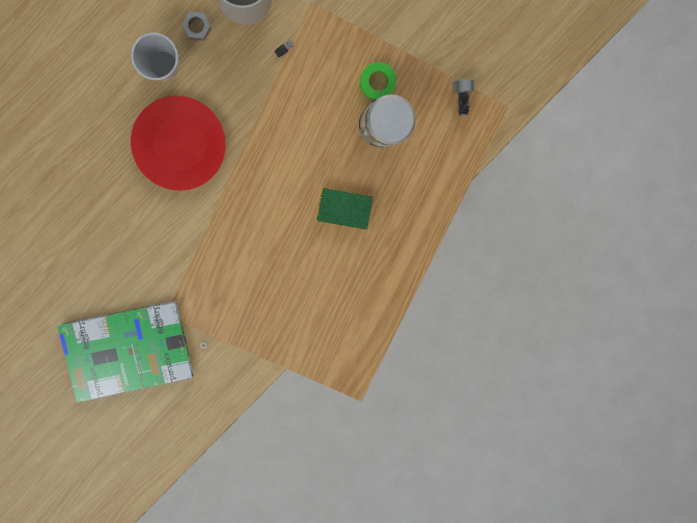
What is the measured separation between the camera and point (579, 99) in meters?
2.06

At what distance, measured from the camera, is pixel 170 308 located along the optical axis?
1.07 metres

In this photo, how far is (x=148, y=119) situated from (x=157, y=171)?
0.08 metres

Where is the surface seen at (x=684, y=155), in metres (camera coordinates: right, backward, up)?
(1.082, -2.127, 0.343)

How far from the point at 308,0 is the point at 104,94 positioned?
360 mm

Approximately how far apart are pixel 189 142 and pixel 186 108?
0.05 metres

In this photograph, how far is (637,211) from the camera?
2.14m

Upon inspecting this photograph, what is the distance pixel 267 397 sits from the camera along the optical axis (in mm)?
2086

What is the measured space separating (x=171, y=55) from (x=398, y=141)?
389mm

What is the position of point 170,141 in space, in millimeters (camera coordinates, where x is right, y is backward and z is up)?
(-288, -1052, 194)

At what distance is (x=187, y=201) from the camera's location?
107.2cm

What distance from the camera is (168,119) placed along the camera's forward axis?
3.435 ft

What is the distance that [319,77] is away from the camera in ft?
3.50

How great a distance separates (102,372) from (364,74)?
0.65m

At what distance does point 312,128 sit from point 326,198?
4.70 inches

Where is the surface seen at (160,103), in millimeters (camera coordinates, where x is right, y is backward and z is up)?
(-298, -1030, 250)

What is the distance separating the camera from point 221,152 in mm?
1051

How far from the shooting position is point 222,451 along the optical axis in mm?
2095
